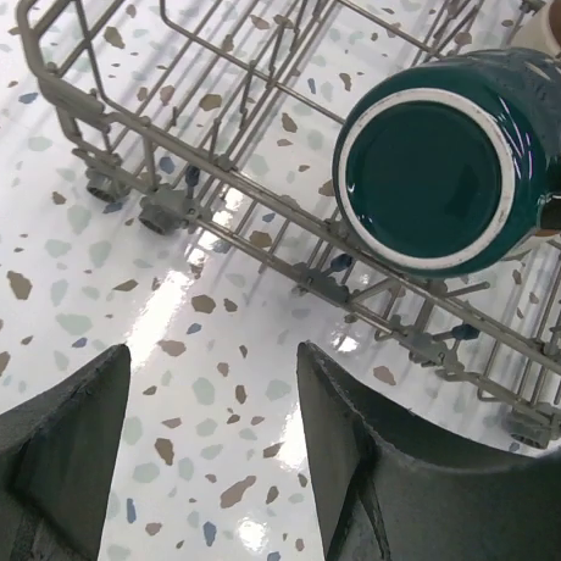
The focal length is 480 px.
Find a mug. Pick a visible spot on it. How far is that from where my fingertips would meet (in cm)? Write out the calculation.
Where the fingertips would meet: at (214, 351), depth ≈ 14.8 cm
Mug: at (454, 153), depth ≈ 16.7 cm
Forward = object depth - fingertip depth = 16.7 - 14.8 = 1.9 cm
Right of the fingertips ≈ 8.4 cm
Down from the fingertips ≈ -6.6 cm
Total distance = sqrt(forward^2 + right^2 + down^2) = sqrt(1.9^2 + 8.4^2 + (-6.6)^2) = 10.9 cm
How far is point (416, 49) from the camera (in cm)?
45.9
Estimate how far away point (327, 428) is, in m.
0.104
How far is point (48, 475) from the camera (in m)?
0.081
